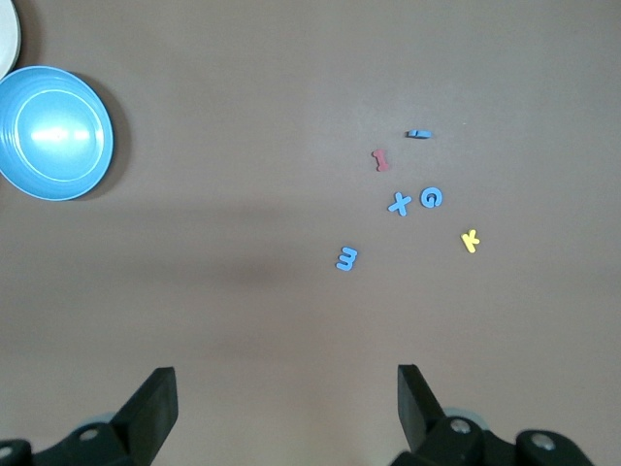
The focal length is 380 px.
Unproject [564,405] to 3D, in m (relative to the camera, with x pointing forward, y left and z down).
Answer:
(0.641, -0.433, 0.294)

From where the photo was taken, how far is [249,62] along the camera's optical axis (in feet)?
1.82

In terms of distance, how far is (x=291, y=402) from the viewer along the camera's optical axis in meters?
0.67

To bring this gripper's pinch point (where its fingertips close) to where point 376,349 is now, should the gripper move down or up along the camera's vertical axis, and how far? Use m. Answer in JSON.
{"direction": "down", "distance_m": 0.134}

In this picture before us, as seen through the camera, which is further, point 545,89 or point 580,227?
point 580,227

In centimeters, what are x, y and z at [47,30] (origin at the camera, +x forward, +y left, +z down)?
(55.7, 39.8, -30.5)

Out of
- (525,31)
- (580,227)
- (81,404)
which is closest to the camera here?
(525,31)

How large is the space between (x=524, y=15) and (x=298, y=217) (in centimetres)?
43.5

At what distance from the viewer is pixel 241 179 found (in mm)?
590

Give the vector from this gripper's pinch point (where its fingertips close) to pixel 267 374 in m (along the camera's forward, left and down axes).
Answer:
(0.492, 0.069, 0.185)

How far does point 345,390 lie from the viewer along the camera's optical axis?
655mm

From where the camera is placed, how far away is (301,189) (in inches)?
23.18

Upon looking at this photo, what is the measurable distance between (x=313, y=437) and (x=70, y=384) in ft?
1.49

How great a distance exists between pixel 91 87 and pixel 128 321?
382 millimetres

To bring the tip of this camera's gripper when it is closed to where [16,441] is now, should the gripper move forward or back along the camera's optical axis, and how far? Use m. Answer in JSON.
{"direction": "back", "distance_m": 0.063}

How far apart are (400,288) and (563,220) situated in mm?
272

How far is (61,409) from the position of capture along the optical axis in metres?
0.69

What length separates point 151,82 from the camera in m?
0.57

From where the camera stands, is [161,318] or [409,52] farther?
[161,318]

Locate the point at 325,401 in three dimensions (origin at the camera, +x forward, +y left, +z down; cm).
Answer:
(66.1, -2.2, 29.5)

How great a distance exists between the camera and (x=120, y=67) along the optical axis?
563 mm

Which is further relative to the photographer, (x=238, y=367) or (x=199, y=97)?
(x=238, y=367)

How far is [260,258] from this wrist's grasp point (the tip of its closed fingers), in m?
0.46

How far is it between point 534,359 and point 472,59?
0.49m

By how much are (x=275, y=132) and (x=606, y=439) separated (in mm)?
769

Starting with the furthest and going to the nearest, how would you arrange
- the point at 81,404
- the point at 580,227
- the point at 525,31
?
the point at 81,404 → the point at 580,227 → the point at 525,31

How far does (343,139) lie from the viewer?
0.57m
